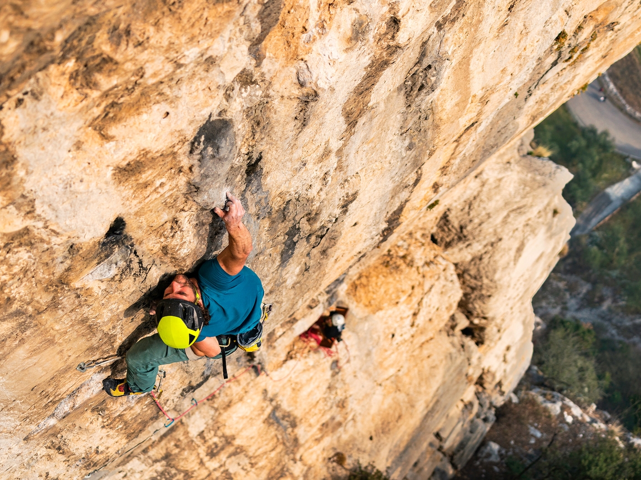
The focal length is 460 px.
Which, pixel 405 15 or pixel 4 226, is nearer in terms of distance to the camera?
pixel 4 226

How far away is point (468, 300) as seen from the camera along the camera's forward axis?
8.78 metres

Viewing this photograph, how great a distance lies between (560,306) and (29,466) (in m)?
20.8

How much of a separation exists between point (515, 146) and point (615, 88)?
69.4 feet

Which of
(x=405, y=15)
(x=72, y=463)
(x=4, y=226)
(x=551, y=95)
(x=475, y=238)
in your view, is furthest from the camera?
(x=475, y=238)

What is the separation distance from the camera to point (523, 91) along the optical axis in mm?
5390

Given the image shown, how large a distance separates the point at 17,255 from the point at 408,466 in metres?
9.08

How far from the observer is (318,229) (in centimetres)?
458

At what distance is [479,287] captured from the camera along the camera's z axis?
8.38m

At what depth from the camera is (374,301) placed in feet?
24.8

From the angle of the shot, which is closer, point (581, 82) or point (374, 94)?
point (374, 94)

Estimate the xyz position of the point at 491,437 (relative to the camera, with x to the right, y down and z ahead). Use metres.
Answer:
(4.78, 5.50, 12.57)

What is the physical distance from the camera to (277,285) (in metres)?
4.82

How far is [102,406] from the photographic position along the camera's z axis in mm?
4218

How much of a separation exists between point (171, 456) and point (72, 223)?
426 centimetres

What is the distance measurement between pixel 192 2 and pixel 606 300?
22859 millimetres

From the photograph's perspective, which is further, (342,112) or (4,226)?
(342,112)

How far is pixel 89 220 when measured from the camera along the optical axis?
2.54 metres

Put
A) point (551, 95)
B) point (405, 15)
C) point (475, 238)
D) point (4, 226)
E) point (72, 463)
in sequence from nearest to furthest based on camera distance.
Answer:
point (4, 226), point (405, 15), point (72, 463), point (551, 95), point (475, 238)

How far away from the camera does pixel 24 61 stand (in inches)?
73.1

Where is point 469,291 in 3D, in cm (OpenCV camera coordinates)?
(284, 99, 860)

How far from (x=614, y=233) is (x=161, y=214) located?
77.3 ft

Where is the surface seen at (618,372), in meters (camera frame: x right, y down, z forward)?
(11.81, 5.25, 17.73)
